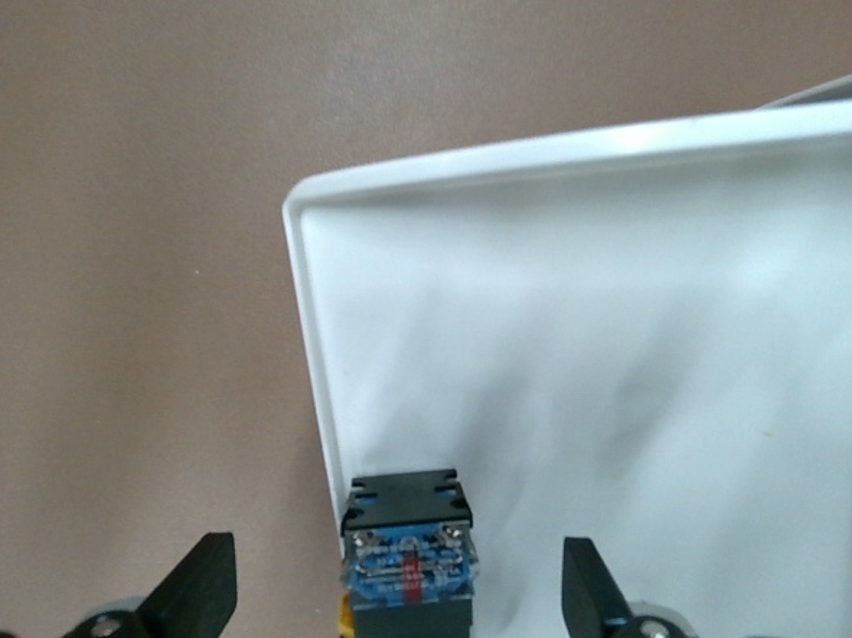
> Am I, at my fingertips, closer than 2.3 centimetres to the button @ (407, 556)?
yep
